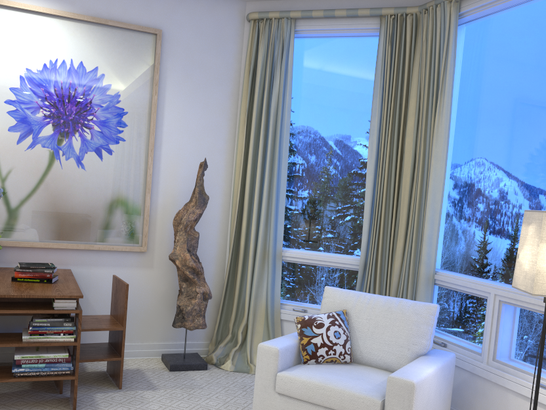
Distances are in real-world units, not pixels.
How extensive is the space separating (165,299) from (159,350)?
0.35 m

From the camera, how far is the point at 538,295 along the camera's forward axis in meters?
2.16

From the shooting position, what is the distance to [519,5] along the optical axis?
3.08 m

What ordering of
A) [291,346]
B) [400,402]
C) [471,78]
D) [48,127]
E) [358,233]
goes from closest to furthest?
[400,402] → [291,346] → [471,78] → [48,127] → [358,233]

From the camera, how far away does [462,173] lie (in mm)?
3360

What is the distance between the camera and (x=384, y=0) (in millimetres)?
3780

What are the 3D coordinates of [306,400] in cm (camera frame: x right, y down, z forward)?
(16, 91, 265)

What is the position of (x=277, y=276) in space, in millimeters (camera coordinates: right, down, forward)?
(29, 494, 3973)

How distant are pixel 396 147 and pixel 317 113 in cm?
62

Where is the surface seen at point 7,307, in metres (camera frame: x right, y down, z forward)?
(-1.30, 0.50, 2.82)

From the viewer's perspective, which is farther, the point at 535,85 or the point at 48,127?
the point at 48,127

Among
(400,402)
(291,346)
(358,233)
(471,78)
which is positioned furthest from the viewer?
(358,233)

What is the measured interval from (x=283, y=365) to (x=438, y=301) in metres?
1.10

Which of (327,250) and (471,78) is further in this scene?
(327,250)

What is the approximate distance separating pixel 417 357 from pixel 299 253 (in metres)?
1.31

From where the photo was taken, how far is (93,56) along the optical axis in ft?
12.2

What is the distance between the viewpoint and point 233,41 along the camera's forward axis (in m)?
4.09

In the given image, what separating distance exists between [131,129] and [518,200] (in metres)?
2.38

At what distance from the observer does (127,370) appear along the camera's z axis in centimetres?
363

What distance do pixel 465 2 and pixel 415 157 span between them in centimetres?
90

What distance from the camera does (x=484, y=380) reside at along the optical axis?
296 centimetres

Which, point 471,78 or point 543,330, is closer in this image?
point 543,330

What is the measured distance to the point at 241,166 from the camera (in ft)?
13.2
